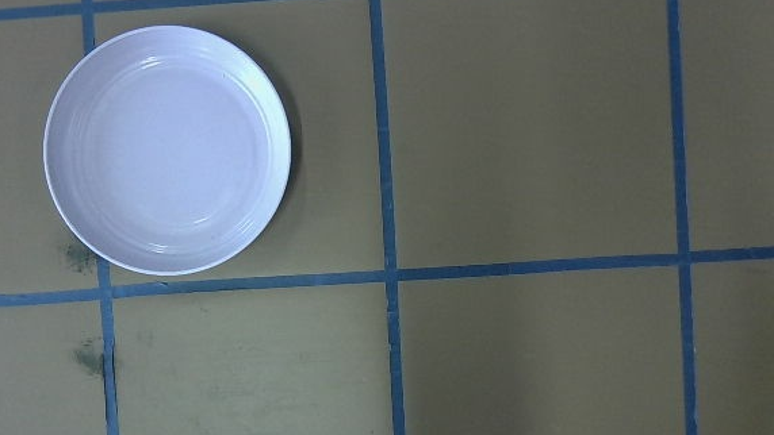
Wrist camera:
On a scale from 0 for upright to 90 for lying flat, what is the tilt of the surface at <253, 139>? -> ~81°.
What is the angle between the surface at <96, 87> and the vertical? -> ~57°.
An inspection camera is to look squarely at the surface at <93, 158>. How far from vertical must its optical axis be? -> ~15°.
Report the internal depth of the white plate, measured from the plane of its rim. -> ~2.0 cm.
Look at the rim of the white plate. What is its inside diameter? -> ~18.3 cm.
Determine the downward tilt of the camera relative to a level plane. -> ~88°.
